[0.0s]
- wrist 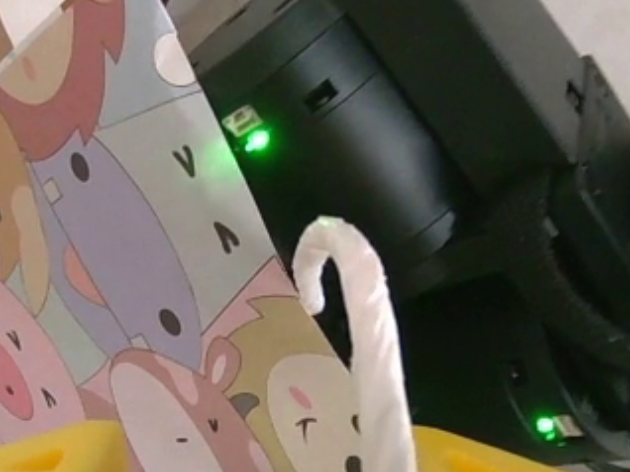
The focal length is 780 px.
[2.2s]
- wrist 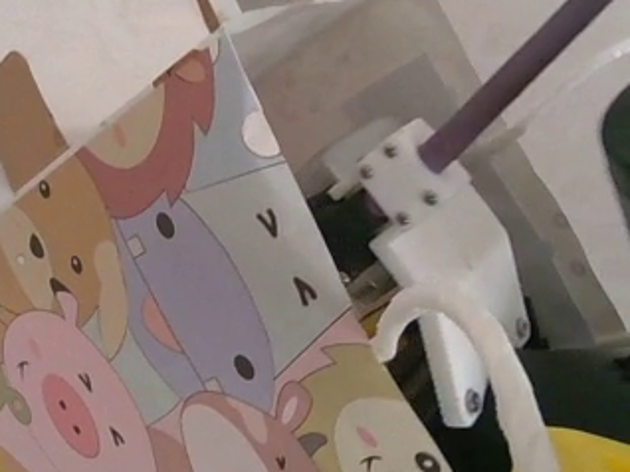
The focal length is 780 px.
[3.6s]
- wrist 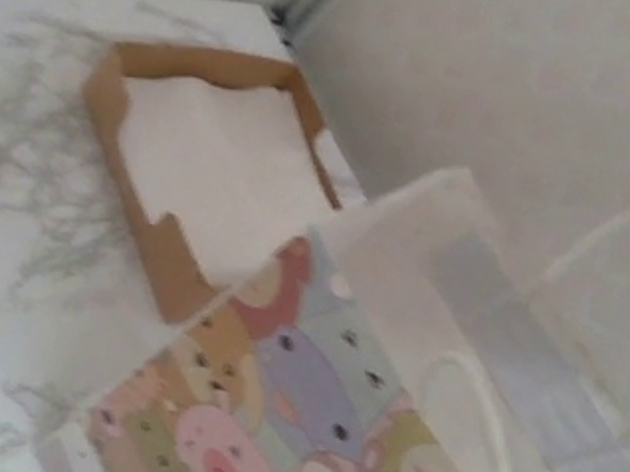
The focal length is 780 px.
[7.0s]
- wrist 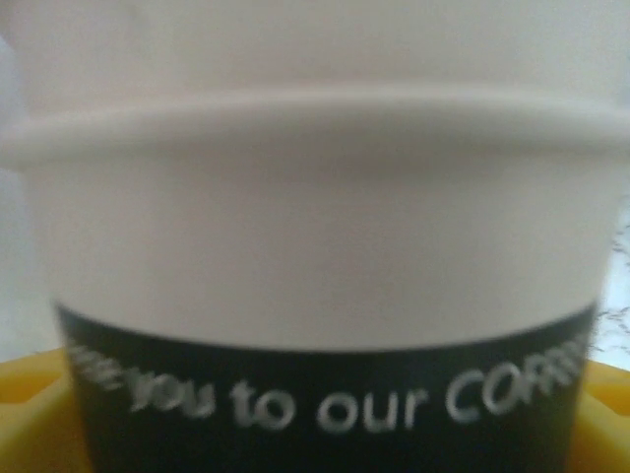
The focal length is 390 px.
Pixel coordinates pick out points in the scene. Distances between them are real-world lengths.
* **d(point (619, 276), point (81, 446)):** 16.1 centimetres
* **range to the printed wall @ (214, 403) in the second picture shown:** 18.0 centimetres
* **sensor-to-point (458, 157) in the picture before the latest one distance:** 78.6 centimetres
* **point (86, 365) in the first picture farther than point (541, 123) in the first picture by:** 5.2 centimetres
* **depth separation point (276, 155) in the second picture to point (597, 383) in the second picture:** 4.0 centimetres
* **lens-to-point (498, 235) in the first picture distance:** 13.5 centimetres
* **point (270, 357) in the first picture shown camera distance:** 14.7 centimetres
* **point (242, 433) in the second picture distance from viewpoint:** 17.9 centimetres
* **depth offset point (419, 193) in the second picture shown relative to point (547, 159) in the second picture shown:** -42.8 centimetres
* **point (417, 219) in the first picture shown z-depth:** 14.0 centimetres
